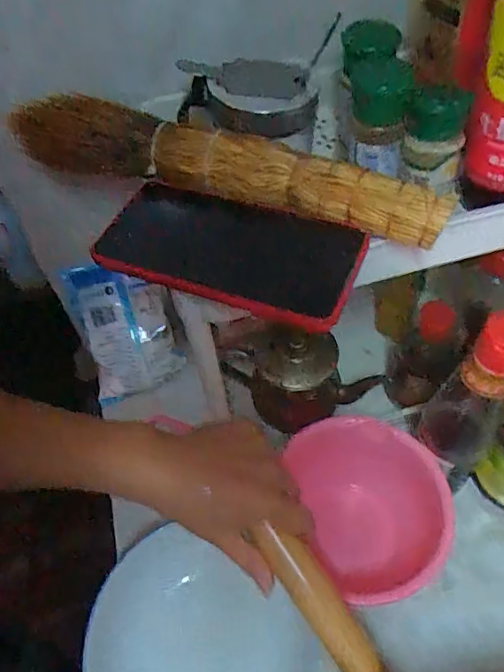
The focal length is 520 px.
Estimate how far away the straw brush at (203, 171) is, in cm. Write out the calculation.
Edge pixels: (6, 118), (444, 220)
Real size parallel to the image plane ≈ 29.6 cm
Size in the image = √((444 - 6)² + (220 - 118)²) = 450 px
Depth = focal length · real size / size in the image = 520 · 29.6 / 450 = 34.2 cm
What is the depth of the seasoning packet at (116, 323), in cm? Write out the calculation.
Edge pixels: (92, 263), (133, 394)
Real size parallel to the image plane ≈ 15.6 cm
Size in the image = √((133 - 92)² + (394 - 263)²) = 137 px
Depth = focal length · real size / size in the image = 520 · 15.6 / 137 = 59.2 cm
